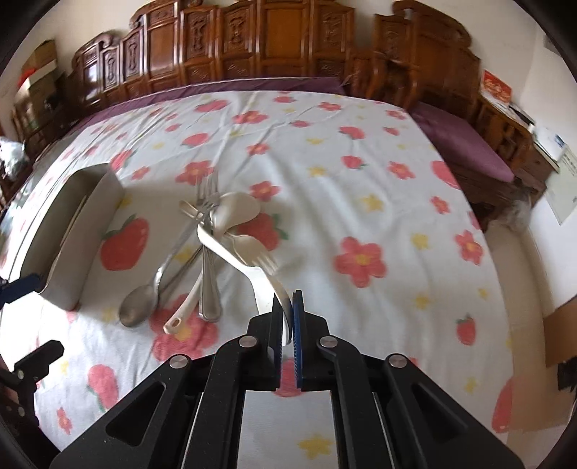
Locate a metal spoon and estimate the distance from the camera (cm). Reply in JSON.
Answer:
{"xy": [139, 307], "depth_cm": 17.3}

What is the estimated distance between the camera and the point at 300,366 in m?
0.07

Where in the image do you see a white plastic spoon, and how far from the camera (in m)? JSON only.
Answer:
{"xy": [224, 251], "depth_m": 0.167}

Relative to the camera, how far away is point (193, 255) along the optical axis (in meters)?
0.21

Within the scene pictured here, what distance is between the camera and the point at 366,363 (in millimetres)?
71

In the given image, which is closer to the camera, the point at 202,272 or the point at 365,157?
the point at 202,272

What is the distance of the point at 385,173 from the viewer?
291 millimetres

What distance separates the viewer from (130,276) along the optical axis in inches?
7.64

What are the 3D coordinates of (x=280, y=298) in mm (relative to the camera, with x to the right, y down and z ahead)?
(-4, 30, 118)

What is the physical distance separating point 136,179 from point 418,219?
413 mm

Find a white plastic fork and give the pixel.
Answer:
[254, 251]

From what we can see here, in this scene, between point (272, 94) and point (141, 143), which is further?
point (272, 94)

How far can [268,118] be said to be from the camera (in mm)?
376

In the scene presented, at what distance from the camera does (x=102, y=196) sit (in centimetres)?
21.2

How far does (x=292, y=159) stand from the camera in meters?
0.30

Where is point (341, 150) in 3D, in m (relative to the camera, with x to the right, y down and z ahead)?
(0.084, -0.144, 0.316)

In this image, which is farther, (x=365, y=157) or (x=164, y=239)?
(x=365, y=157)

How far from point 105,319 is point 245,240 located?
176mm

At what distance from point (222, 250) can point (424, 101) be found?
1.32 metres

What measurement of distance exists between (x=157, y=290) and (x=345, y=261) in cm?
18.7
